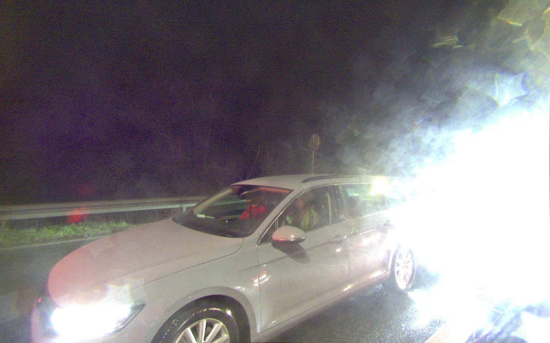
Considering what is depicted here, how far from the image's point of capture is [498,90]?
41.2 meters

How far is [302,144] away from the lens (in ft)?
77.2

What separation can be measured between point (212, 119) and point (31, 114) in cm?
1435

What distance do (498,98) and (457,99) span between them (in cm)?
1473

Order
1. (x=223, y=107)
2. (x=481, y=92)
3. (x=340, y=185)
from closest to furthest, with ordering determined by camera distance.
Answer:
(x=340, y=185), (x=223, y=107), (x=481, y=92)

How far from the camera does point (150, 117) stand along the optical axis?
15.8 meters

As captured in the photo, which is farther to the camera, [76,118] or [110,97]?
[110,97]

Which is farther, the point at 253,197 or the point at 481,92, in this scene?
the point at 481,92

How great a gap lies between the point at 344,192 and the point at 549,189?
40.9ft

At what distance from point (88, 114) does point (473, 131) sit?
1624 inches

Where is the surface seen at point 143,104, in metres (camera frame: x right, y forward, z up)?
(-6.05, 13.46, 2.91)

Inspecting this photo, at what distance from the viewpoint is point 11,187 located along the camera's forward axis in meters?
19.9

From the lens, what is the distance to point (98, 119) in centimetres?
1419

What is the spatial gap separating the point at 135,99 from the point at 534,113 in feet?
234

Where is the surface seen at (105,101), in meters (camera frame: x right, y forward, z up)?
(-8.57, 14.67, 3.35)

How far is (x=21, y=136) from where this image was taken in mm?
20276

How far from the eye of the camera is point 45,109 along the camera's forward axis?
2119cm

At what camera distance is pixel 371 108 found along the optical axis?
83.6 feet

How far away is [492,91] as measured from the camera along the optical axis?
41.9 m

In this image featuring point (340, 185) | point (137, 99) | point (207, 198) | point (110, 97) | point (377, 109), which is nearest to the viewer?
point (340, 185)

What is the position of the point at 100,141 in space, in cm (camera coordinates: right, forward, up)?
(-768, 1278, 116)

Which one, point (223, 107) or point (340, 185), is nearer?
point (340, 185)

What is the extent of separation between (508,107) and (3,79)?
150ft
